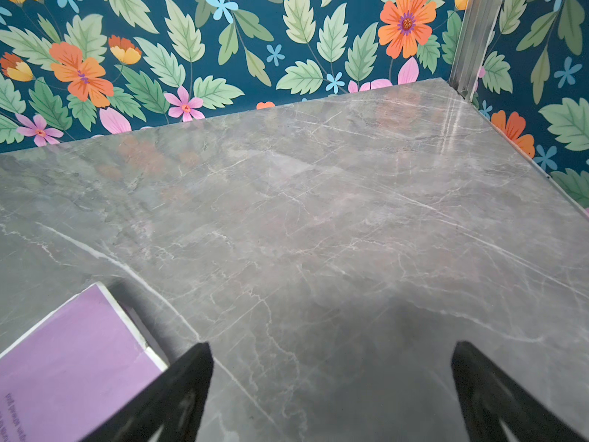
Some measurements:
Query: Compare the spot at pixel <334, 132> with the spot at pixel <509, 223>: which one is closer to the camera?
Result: The spot at pixel <509, 223>
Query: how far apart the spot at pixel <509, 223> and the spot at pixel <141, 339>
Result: 310 mm
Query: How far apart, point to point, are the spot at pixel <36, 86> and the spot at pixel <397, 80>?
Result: 555 mm
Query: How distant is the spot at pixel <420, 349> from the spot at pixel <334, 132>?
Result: 263 mm
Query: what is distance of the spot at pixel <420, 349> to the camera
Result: 156 mm
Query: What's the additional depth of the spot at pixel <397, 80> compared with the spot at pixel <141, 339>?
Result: 185 mm
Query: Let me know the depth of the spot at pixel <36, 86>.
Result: 418 mm
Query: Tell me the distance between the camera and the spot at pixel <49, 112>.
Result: 444 mm
